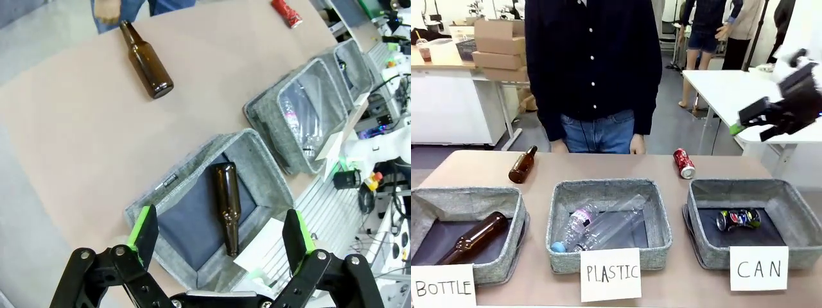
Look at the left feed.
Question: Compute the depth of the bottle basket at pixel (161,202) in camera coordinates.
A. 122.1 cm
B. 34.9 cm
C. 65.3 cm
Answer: B

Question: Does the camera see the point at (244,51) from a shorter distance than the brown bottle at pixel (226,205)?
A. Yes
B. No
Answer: B

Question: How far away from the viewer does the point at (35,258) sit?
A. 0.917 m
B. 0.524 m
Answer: A

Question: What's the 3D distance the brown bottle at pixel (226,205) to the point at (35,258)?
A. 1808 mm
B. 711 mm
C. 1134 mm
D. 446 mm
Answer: C

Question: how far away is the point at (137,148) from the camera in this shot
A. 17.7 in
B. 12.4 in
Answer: A

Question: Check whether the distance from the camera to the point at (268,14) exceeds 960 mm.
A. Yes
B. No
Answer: B

